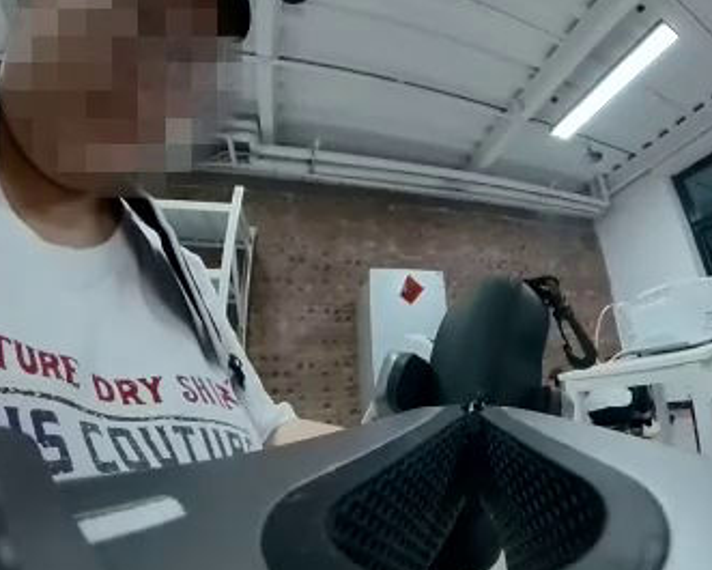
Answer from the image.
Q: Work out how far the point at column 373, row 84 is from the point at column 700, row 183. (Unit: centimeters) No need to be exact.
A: 339 cm
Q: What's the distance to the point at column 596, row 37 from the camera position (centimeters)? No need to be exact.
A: 130 cm
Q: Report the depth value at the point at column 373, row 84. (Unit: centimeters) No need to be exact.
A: 224 cm
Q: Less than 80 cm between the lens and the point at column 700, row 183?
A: No
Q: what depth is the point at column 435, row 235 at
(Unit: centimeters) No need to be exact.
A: 296 cm
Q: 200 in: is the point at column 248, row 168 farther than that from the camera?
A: No
